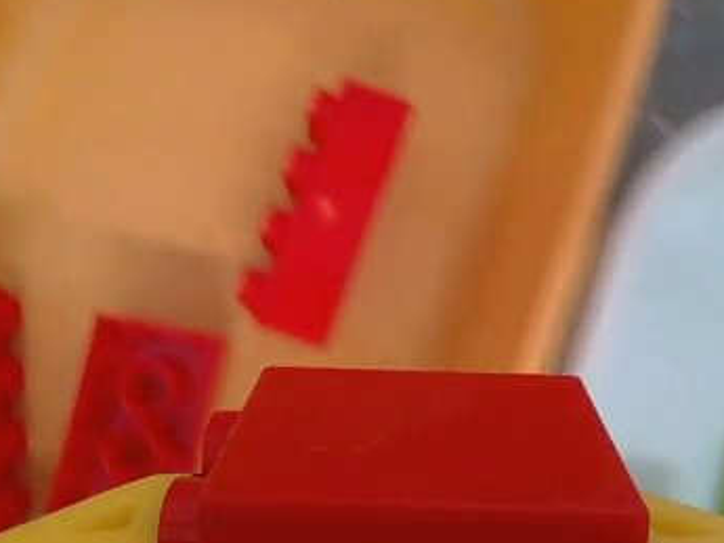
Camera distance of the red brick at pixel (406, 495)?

Roughly 0.06 m.

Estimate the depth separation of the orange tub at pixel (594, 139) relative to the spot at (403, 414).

0.10 m farther.

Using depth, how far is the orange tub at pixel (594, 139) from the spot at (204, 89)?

Best guess: 0.11 m.

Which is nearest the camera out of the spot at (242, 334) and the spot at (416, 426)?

The spot at (416, 426) is closest.

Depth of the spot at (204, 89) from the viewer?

About 0.23 m.

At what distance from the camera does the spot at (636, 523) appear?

Roughly 0.06 m from the viewpoint.

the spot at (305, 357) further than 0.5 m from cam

no

